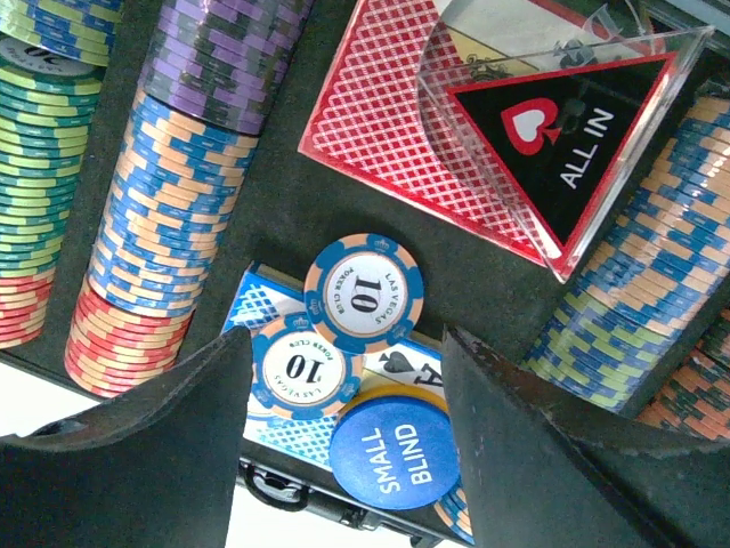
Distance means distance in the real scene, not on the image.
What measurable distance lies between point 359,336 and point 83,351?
0.096 meters

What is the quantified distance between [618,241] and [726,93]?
0.050 meters

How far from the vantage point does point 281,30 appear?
0.446 ft

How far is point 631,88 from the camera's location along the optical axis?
12.5 cm

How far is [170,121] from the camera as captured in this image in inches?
5.36

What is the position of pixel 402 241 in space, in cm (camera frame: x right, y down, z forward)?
(1.2, -1.1, 16.5)

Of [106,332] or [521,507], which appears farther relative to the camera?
[106,332]

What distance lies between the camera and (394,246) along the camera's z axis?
16.0cm

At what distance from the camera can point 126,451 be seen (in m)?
0.059

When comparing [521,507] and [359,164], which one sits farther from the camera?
[359,164]

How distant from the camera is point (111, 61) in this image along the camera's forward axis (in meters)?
0.147

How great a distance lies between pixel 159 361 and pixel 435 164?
0.118m

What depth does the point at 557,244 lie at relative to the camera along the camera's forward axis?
0.138 meters

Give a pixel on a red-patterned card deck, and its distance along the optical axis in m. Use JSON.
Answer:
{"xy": [379, 121], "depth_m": 0.144}

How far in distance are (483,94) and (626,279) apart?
76mm

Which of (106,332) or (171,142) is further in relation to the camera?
(106,332)

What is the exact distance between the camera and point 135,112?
5.55 inches

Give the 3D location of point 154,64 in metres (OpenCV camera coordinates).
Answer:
(-0.059, -0.059, 0.135)

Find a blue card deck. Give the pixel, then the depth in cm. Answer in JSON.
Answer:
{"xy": [260, 299], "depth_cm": 16.4}
